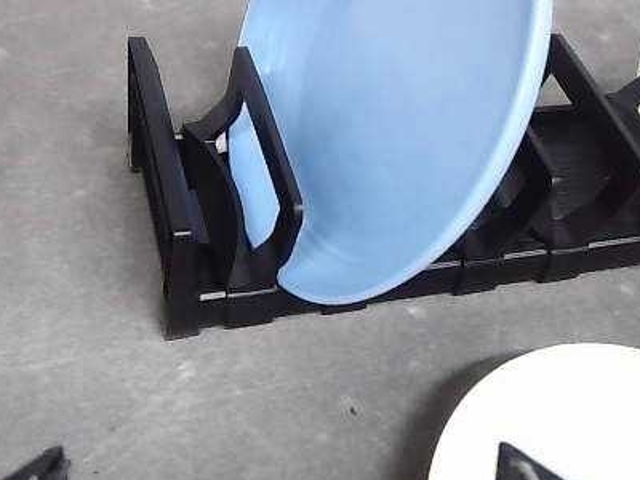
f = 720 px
Is there a white plate in this image?
Answer: Yes.
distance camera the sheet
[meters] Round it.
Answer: Not in frame.
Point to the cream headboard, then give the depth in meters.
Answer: Not found.
How far away does the spot at pixel <32, 16> sit from the point where this was shot in meters? Round it.
Answer: 0.46 metres.
please estimate depth for the spot at pixel <34, 122>
[meters] Round it.
Answer: 0.41 metres.
